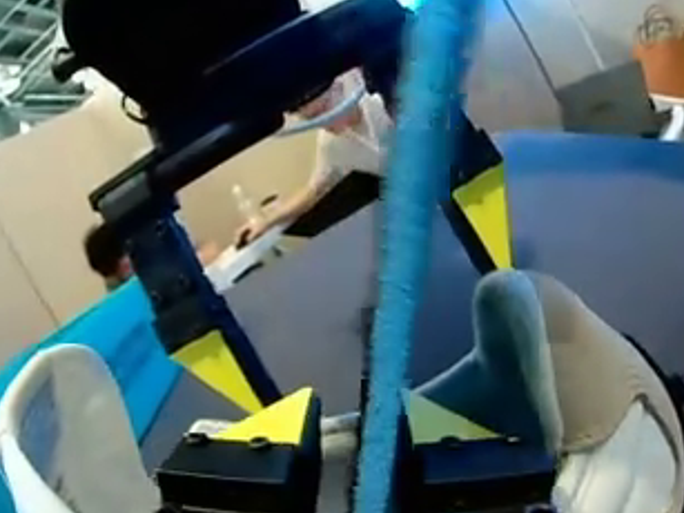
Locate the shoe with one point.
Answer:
[595, 424]

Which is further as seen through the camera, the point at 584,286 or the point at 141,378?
the point at 141,378

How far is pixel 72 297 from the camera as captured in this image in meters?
2.222

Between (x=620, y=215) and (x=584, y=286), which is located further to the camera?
(x=620, y=215)

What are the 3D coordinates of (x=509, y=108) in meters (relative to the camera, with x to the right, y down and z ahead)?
(0.746, -0.651, 1.934)

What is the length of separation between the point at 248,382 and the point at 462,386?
0.068m

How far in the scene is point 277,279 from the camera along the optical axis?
0.813 meters

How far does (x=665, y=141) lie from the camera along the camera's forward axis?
391 millimetres

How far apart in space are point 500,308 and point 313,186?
6.086 feet

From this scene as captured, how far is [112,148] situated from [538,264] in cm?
269.2

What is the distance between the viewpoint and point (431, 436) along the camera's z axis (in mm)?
90

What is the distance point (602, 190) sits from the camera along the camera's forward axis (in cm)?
39.4

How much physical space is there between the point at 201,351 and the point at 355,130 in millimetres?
1686

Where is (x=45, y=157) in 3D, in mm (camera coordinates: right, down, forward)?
(-1669, -514, 2227)

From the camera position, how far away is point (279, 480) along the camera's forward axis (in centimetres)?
7.5

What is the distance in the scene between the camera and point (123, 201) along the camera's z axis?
0.155m

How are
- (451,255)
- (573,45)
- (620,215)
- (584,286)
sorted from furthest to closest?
(573,45), (451,255), (620,215), (584,286)

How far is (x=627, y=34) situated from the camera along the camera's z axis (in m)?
1.724
